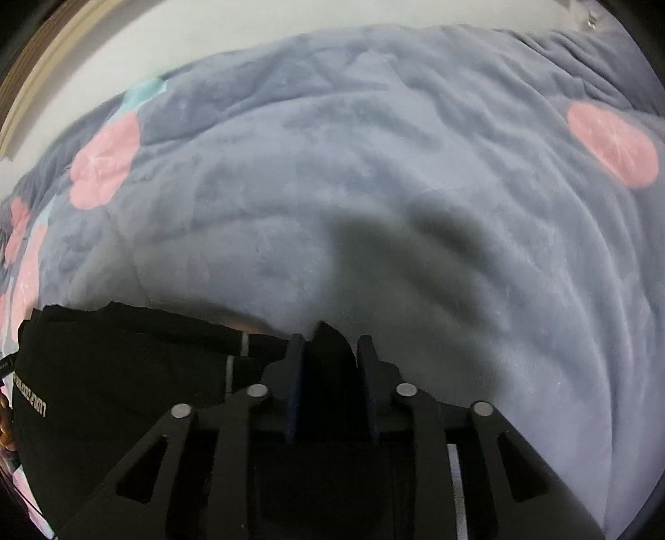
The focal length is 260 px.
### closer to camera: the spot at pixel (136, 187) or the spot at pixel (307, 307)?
The spot at pixel (307, 307).

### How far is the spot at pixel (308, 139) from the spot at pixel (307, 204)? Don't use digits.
Six centimetres.

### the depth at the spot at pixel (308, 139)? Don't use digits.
Seventeen centimetres.

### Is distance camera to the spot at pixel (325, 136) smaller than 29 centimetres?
Yes.

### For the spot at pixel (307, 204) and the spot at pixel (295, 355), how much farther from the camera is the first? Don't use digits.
Six centimetres.

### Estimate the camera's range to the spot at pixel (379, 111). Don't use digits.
Seventeen centimetres.

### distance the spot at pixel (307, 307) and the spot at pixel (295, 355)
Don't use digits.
Four centimetres.

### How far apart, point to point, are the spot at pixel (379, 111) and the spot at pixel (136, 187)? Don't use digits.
Twenty-five centimetres.

